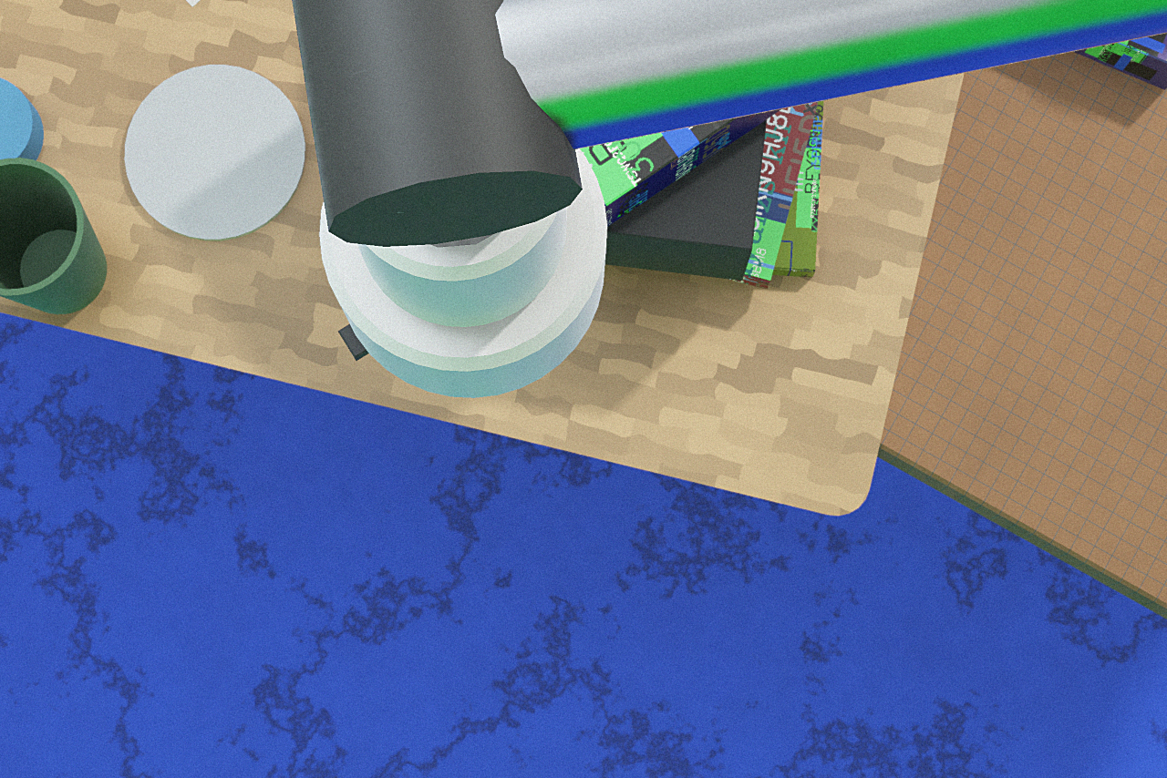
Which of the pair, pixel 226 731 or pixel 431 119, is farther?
pixel 226 731

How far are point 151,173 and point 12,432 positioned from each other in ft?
2.570

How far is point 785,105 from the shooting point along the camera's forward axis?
46.2 cm

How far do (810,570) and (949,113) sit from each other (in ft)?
2.471

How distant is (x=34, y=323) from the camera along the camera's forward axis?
1.829 m

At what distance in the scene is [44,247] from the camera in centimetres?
108.4

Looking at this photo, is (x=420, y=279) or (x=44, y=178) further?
(x=44, y=178)

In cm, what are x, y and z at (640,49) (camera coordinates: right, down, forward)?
(1.2, -7.1, 44.8)

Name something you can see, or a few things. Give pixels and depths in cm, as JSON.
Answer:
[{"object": "cup", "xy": [46, 240], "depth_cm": 108.5}]

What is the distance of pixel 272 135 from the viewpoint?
3.587 feet

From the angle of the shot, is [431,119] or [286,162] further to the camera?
[286,162]

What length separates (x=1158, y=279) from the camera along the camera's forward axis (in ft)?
3.558

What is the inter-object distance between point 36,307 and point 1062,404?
507 mm

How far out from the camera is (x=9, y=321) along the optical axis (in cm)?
183.0

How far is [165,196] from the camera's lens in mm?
1088

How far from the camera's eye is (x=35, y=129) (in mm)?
1081

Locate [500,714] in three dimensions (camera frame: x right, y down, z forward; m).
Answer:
(-0.069, 0.268, 1.774)

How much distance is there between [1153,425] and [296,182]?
446mm
